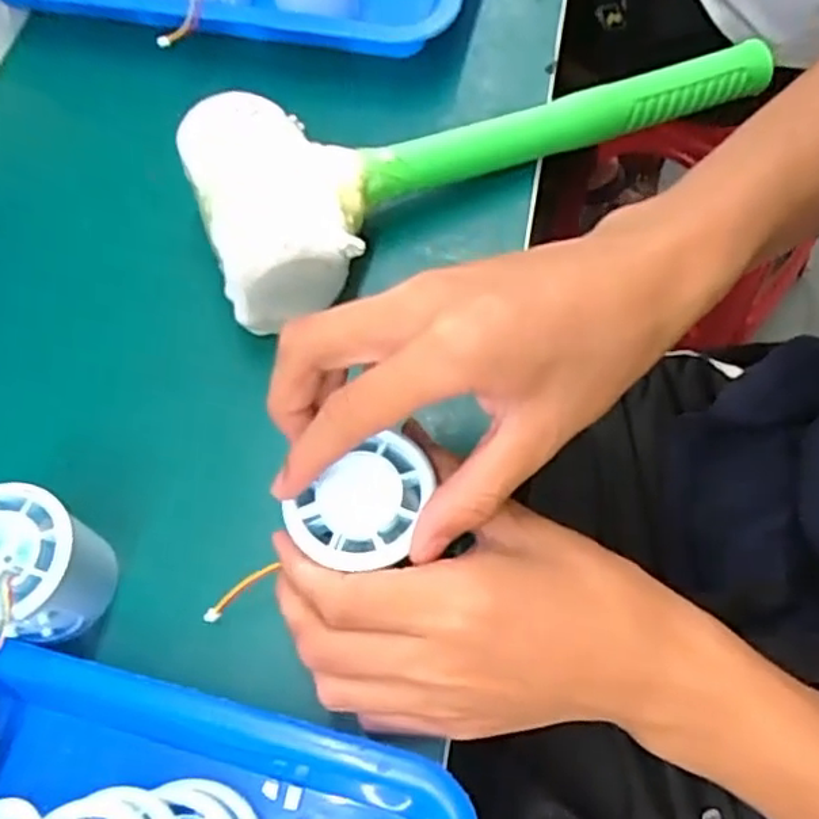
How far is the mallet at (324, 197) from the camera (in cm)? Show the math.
Endpoints: (232, 313), (767, 44)
Actual span ~ 31.8 cm
Span in pixels = sqrt((767 - 232)**2 + (313 - 44)**2) = 599 px
Focal length ~ 750 px
Distance from the camera = focal length * actual span / span in pixels = 750 * 31.8 / 599 = 39.8 cm
